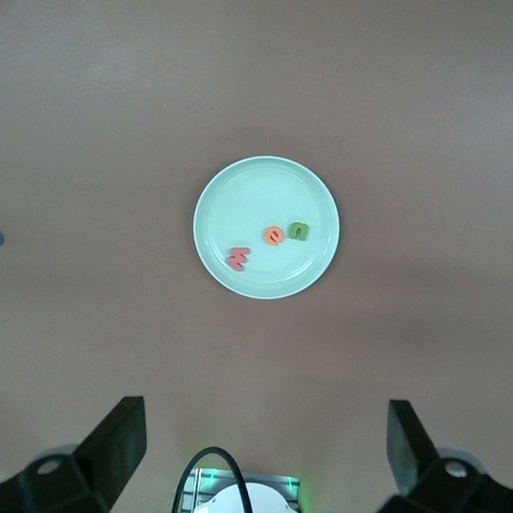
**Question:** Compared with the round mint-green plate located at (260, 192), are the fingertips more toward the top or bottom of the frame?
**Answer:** bottom

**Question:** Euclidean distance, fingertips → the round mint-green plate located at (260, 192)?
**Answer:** 17.1 inches

